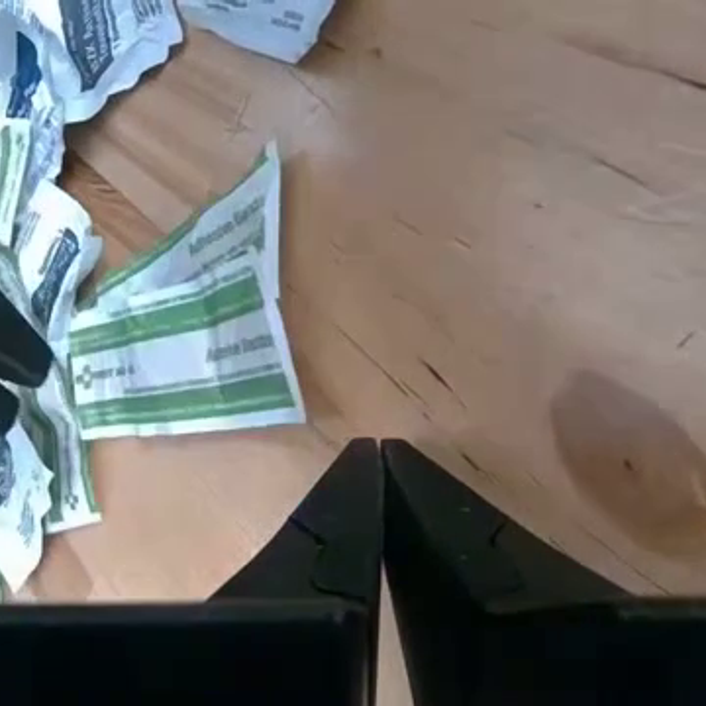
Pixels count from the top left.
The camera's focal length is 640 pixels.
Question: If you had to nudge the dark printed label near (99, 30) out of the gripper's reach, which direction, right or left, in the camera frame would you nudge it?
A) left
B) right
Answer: A)

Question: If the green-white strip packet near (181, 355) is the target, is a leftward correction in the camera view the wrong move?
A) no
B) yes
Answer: A)

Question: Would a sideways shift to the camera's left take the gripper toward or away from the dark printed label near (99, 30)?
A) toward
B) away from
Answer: A)

